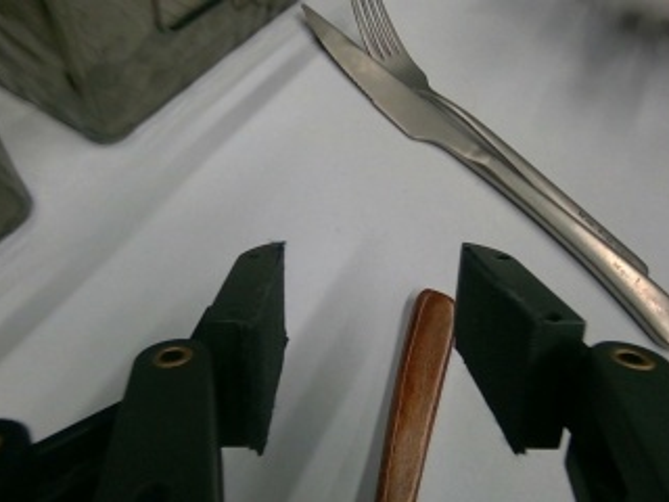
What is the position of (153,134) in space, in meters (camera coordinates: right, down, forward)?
(-0.073, -0.047, 0.183)

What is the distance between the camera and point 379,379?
15.0 centimetres

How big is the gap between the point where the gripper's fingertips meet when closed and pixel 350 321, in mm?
48

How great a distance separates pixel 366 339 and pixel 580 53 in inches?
9.49

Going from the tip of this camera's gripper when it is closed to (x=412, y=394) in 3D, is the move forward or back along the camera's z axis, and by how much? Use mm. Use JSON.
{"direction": "forward", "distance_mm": 30}

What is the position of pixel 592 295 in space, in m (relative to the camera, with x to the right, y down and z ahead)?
(0.105, 0.018, 0.184)

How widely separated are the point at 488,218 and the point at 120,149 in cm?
15.3

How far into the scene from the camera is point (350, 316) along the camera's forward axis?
0.159 metres

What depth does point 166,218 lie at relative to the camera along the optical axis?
0.543 feet

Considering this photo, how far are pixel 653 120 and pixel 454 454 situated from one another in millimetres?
232

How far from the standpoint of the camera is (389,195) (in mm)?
191

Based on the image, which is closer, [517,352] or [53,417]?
[517,352]

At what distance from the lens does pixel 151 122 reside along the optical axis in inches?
7.34

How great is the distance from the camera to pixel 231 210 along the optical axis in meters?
0.173

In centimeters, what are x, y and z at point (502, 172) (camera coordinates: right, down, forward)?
(7.5, -3.5, 20.3)

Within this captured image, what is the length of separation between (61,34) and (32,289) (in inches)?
3.12

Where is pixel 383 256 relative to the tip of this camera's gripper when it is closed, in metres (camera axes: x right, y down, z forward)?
(0.010, -0.005, 0.061)

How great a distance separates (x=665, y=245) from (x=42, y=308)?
0.834ft

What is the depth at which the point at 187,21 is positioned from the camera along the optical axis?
0.571 feet

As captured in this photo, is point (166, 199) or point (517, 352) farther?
point (166, 199)

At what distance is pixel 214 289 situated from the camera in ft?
0.509

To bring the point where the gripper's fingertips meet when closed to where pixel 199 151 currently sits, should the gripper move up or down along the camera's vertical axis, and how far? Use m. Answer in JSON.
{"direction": "up", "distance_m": 0.048}

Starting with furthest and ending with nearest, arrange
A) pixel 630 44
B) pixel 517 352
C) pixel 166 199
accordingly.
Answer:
pixel 630 44 > pixel 166 199 > pixel 517 352

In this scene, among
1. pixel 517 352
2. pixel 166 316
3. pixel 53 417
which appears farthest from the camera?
pixel 166 316

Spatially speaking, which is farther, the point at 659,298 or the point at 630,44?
the point at 630,44

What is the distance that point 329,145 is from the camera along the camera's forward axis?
7.84 inches

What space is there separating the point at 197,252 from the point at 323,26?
0.471 feet
